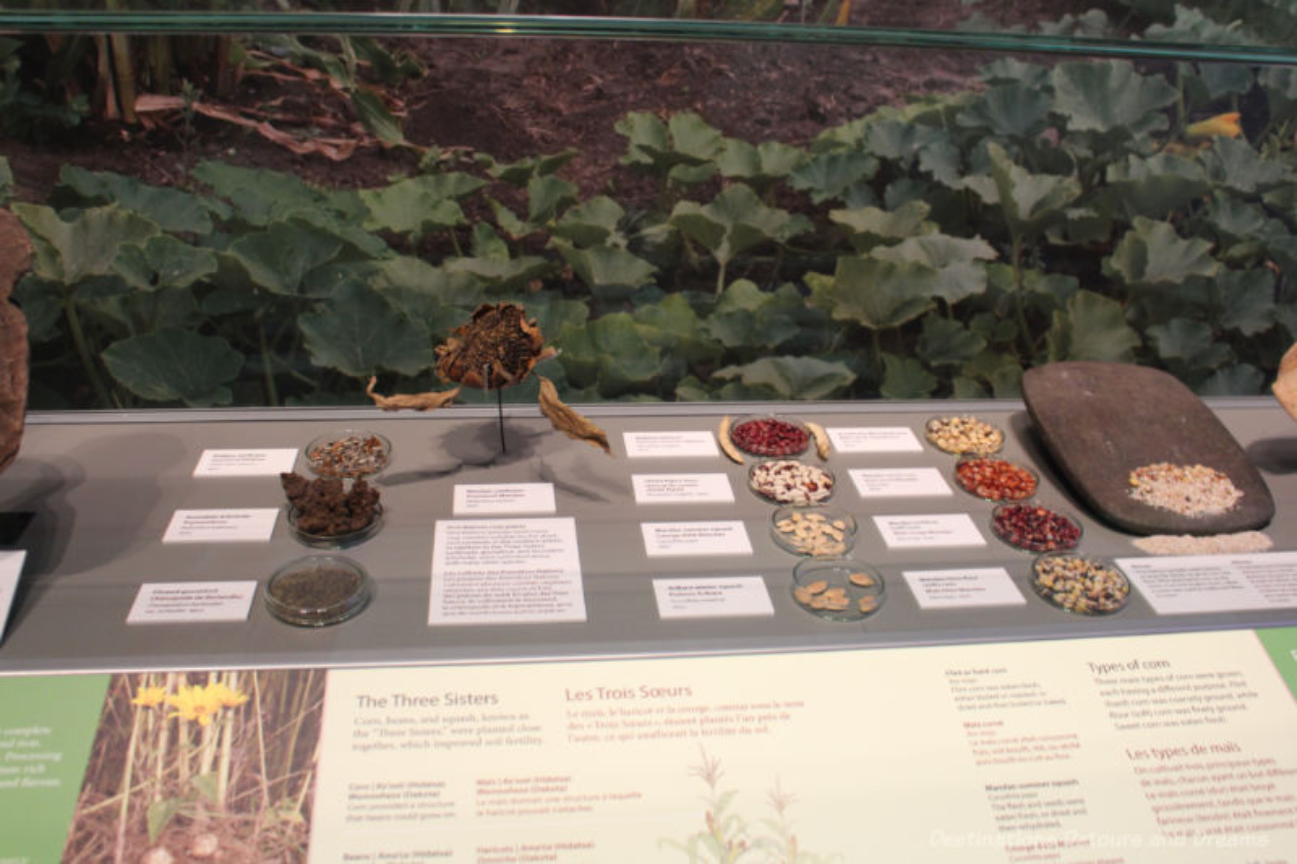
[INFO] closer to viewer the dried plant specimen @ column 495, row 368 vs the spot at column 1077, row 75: the dried plant specimen @ column 495, row 368
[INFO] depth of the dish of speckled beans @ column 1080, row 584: 1.27 meters
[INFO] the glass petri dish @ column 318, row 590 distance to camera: 1.20 meters
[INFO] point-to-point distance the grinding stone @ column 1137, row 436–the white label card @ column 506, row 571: 0.69 meters
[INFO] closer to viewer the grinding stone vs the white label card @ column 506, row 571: the white label card
